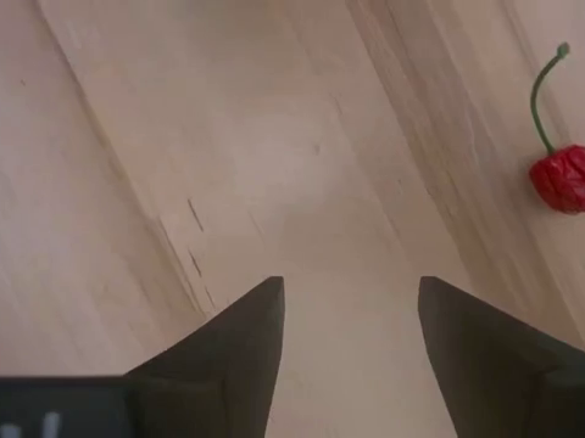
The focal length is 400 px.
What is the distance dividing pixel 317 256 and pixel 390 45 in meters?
0.087

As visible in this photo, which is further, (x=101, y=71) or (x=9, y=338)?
(x=9, y=338)

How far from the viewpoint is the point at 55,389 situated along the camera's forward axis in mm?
35

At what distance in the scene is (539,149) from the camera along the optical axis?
0.139 meters

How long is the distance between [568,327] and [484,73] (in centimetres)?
10.3

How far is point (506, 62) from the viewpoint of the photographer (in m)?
0.138

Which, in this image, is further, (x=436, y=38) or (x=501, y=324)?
(x=436, y=38)

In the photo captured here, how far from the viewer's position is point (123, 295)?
184 mm

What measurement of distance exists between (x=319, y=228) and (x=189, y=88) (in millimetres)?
79

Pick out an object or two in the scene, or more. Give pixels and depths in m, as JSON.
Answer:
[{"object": "cherry", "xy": [573, 179], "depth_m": 0.126}]

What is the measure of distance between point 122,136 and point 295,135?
0.077m

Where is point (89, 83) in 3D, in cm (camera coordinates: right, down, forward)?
(-8.7, -5.9, 17.6)

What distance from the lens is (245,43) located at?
0.159 meters

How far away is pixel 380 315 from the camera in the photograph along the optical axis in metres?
0.159

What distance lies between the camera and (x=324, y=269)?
16.2 centimetres

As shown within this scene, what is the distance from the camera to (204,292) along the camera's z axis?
175 millimetres

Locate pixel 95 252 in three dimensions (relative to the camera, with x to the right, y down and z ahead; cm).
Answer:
(-8.9, 1.5, 18.5)

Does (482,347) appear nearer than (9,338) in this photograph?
Yes
